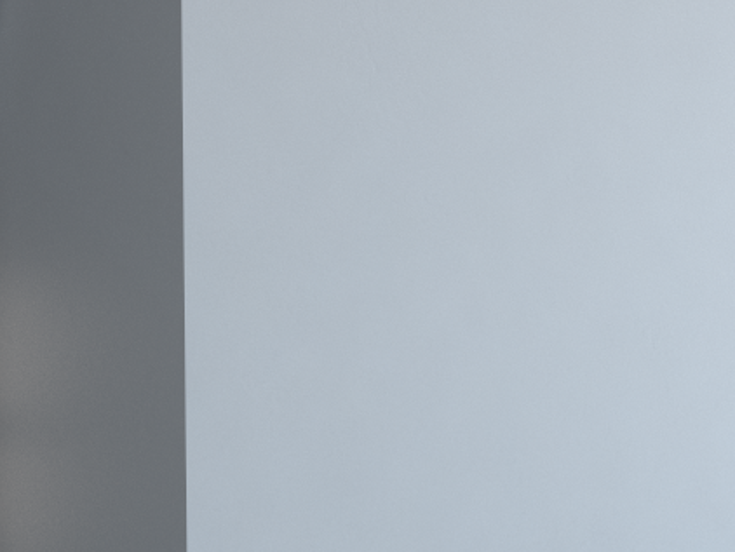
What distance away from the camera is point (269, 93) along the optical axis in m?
1.23

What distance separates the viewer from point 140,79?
1268 millimetres

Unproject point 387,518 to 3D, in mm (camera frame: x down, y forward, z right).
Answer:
(203, 1275, 17)

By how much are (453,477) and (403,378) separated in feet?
0.33

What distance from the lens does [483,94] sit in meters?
1.34

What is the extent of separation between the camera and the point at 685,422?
4.75ft

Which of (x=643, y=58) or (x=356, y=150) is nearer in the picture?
(x=356, y=150)

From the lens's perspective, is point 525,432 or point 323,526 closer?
point 323,526

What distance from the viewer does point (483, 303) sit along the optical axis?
1.33m

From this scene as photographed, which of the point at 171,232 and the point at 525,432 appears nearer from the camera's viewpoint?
the point at 171,232

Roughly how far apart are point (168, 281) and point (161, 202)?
0.21ft

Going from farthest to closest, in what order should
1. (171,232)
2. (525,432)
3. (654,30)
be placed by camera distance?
(654,30)
(525,432)
(171,232)

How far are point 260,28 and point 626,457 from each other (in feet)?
1.71

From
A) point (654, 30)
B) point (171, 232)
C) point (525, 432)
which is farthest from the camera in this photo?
point (654, 30)

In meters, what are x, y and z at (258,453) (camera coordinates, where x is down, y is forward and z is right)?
(0.14, 1.22, -0.09)

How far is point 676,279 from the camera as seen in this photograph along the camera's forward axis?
1.45 m

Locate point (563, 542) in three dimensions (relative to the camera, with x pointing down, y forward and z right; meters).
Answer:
(0.24, 1.37, 0.18)

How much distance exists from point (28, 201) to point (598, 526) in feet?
2.11

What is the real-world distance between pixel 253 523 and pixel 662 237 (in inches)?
19.4

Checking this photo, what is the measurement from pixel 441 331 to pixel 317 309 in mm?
123

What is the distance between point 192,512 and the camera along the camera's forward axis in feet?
3.88

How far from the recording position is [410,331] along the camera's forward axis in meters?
1.29

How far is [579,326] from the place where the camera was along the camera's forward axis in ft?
4.54
